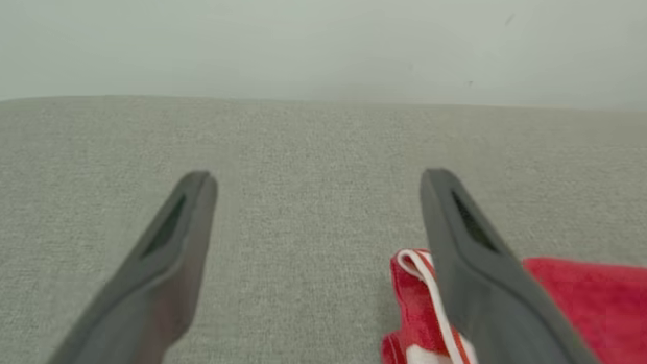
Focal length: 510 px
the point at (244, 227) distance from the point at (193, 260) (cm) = 20
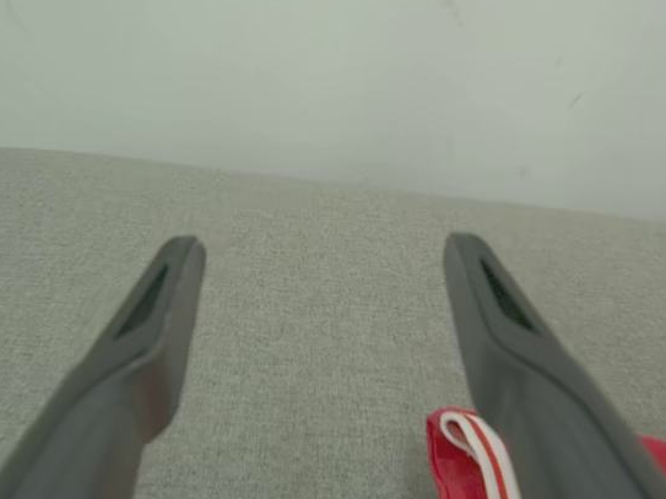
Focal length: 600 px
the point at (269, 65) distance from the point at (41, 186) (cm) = 31
